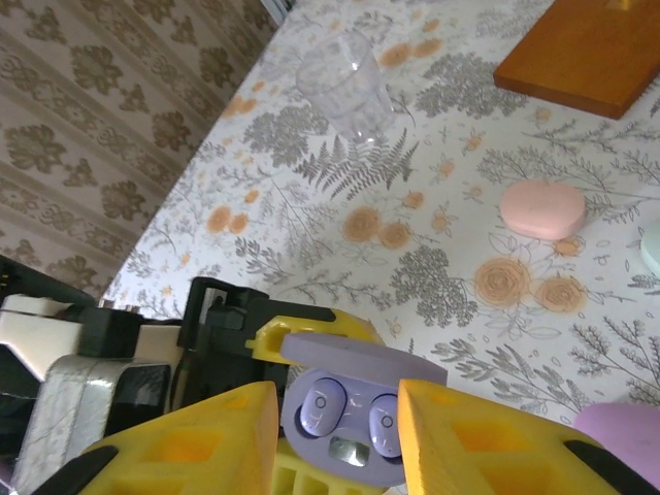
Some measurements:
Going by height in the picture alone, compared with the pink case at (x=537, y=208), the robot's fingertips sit lower.
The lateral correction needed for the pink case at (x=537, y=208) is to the right.
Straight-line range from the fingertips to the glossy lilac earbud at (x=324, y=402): 2.5 inches.
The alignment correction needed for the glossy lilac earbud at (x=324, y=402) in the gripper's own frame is 0.2 inches to the left and 1.8 inches down.
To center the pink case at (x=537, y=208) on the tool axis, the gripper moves 6.0 inches to the right and 1.1 inches down.
